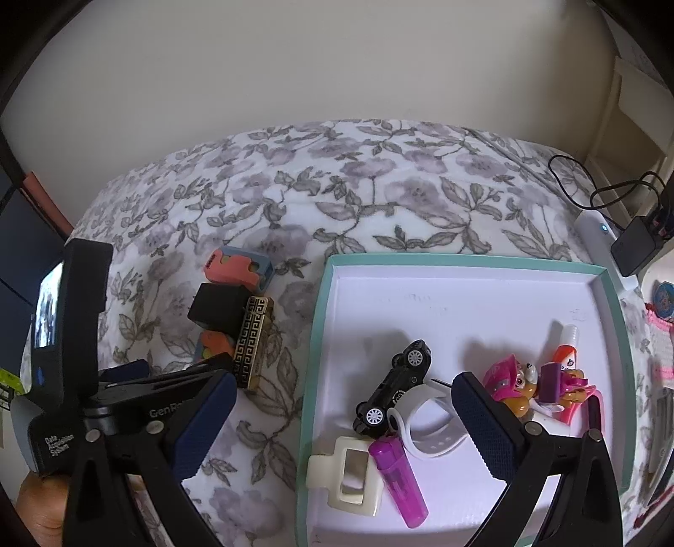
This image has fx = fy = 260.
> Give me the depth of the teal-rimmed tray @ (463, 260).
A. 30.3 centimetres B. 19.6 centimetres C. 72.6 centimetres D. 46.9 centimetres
B.
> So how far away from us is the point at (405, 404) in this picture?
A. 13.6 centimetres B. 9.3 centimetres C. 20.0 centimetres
A.
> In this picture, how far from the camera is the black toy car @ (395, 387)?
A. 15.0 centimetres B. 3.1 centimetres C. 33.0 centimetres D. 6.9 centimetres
A.
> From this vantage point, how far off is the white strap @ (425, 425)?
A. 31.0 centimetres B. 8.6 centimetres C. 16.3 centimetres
C.
